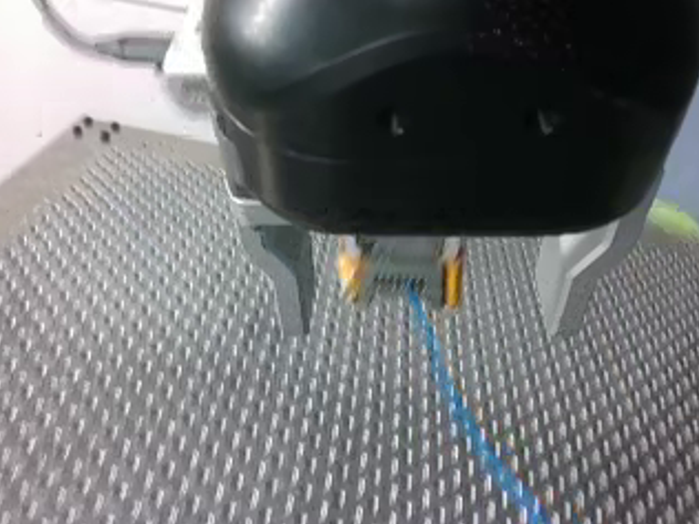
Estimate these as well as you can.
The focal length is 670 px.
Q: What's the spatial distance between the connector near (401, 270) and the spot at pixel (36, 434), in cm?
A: That's roughly 23.3 centimetres.
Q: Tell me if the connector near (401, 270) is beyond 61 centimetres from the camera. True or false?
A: false
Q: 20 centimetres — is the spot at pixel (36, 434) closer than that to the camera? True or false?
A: false
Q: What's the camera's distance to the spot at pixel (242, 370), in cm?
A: Roughly 47.1 centimetres from the viewpoint.
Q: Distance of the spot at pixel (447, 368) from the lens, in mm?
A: The camera is 511 millimetres from the spot at pixel (447, 368).
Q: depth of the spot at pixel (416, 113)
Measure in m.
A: Depth: 0.080 metres.
